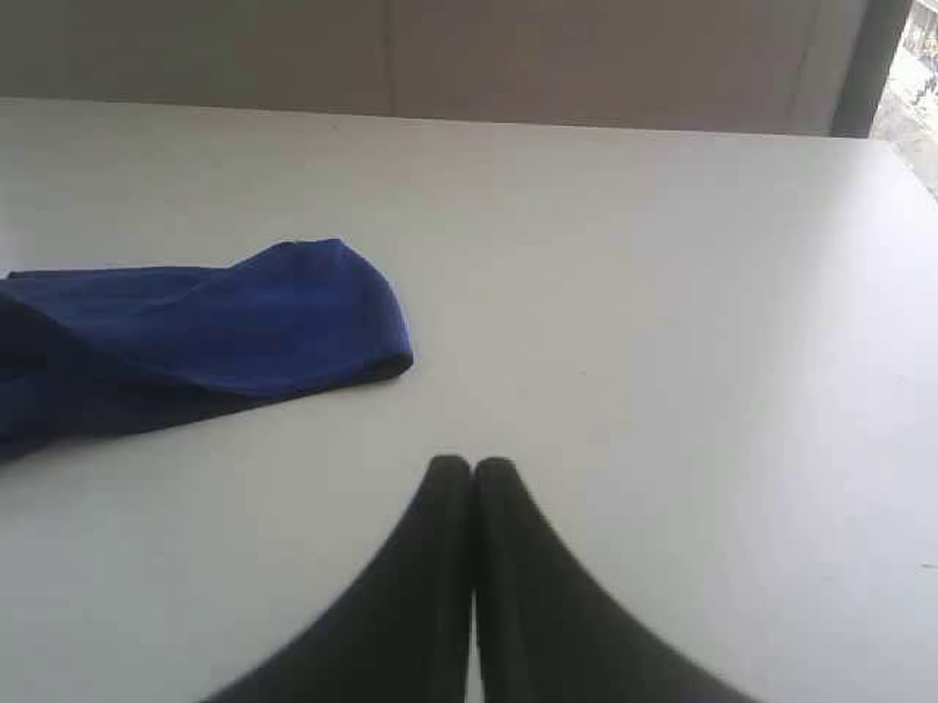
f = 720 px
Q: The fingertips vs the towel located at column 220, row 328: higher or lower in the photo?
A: Lower
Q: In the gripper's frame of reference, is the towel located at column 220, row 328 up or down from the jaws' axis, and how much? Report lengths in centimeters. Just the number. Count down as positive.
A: 6.9
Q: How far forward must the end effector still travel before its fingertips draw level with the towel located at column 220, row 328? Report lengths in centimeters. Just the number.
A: 26.7
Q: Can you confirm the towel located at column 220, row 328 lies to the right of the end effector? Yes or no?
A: No
